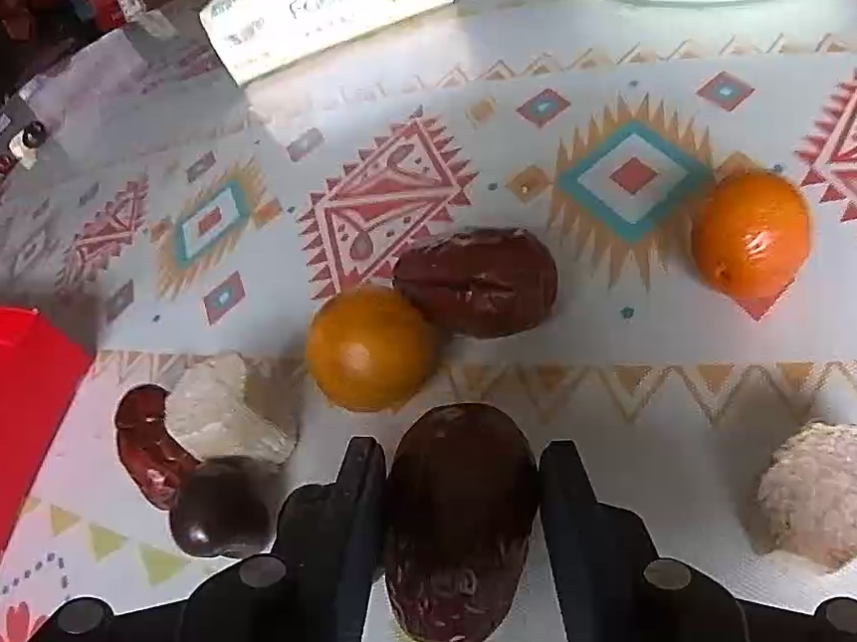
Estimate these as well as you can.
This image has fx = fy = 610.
1. how wide is the orange at (367, 349), more than 7 centimeters? Answer yes or no.
no
2. The white foam-netted fruit at (826, 493) is how far from the camera?
9.7 centimeters
